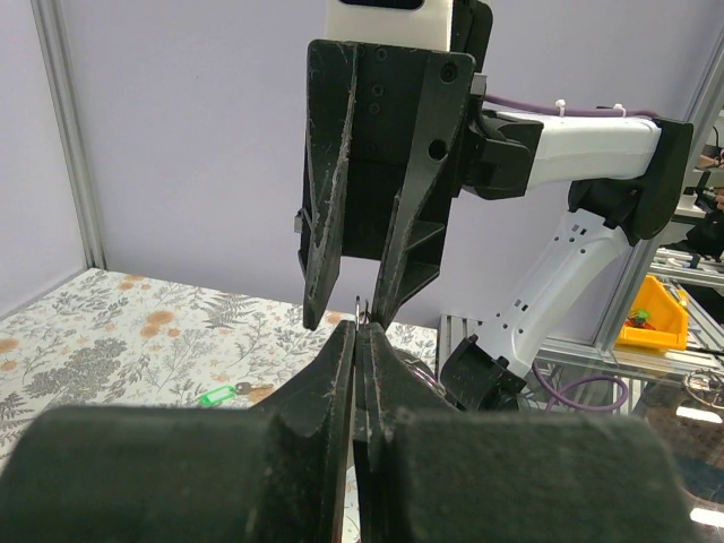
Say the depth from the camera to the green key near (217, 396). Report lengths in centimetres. 60.8
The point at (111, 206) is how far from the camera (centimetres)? 87.7
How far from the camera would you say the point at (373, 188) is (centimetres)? 21.1
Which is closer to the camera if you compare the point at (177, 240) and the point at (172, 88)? point at (172, 88)
